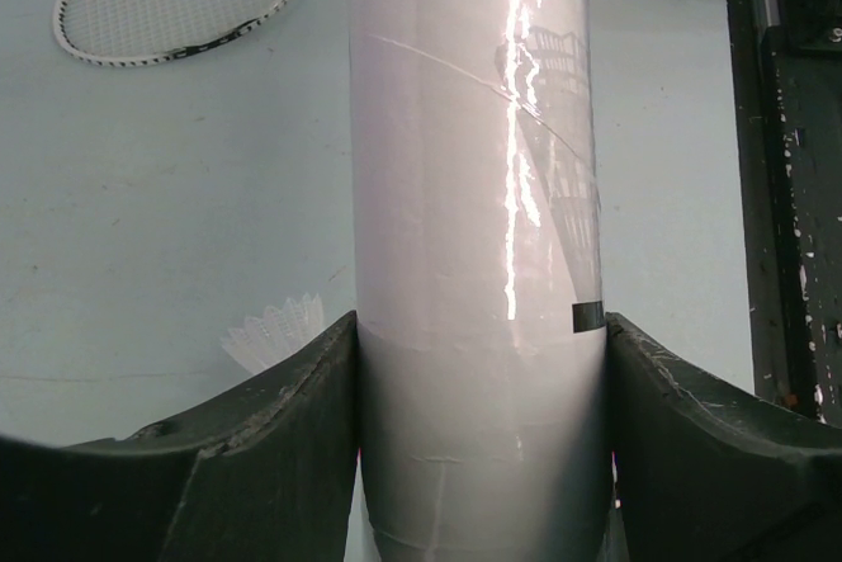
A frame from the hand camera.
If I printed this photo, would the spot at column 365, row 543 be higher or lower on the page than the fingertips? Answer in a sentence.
The spot at column 365, row 543 is lower in the photo.
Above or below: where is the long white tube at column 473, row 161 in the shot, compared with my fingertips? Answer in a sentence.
In the shot, the long white tube at column 473, row 161 is above the fingertips.
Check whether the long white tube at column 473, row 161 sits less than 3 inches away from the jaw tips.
yes
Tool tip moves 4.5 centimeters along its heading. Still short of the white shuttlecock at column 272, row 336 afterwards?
yes
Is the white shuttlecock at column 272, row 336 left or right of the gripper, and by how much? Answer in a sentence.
The sideways correction needed to align the end effector with the white shuttlecock at column 272, row 336 is 14.5 centimeters left.
